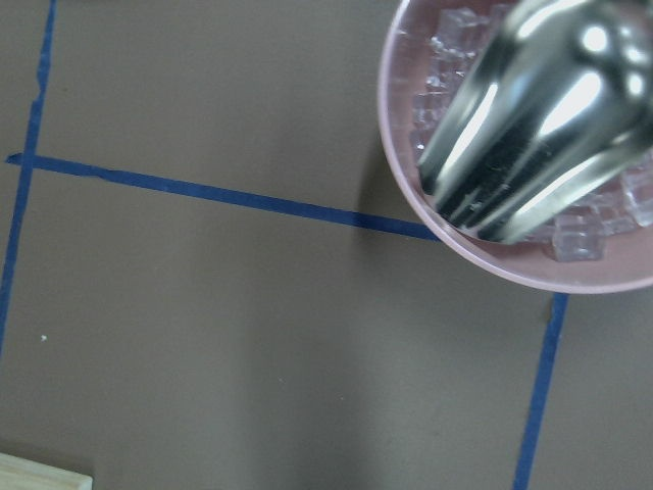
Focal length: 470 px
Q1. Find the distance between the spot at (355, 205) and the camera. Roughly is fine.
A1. Approx. 34 cm

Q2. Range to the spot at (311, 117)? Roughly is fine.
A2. Approx. 34 cm

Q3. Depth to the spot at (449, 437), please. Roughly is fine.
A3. Approx. 34 cm

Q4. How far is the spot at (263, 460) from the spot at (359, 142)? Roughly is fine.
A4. Approx. 24 cm

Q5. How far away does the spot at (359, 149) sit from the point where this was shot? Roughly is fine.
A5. Approx. 34 cm

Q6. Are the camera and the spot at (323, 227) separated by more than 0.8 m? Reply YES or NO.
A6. NO

